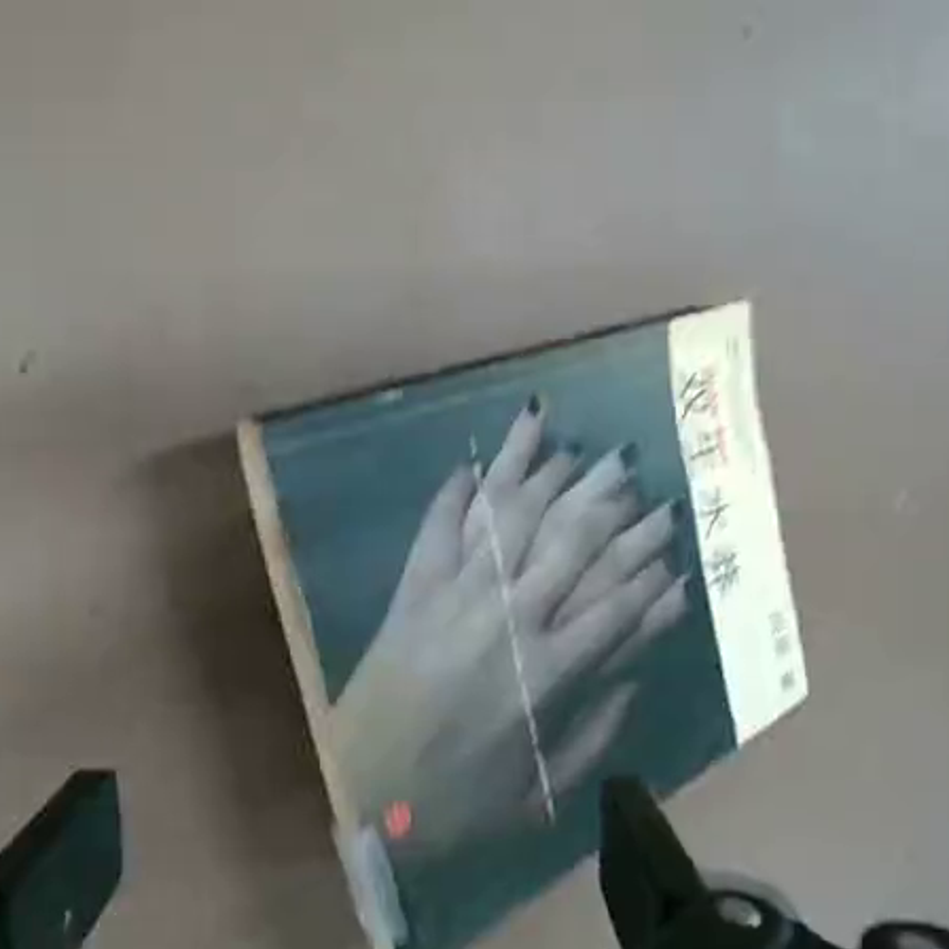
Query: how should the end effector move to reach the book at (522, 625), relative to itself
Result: For the tool tip to get to the book at (522, 625), move it 0.041 m right, 0.006 m up and 0.100 m forward.
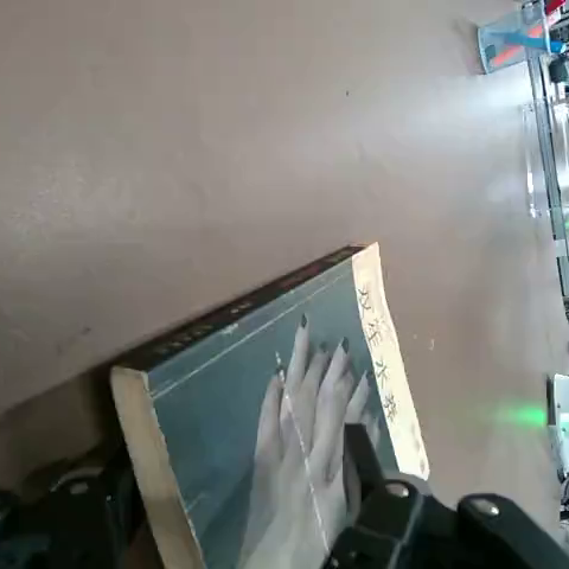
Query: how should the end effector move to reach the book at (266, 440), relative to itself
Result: For the tool tip to get to the book at (266, 440), move it 0.004 m right, 0.002 m down and 0.005 m forward.
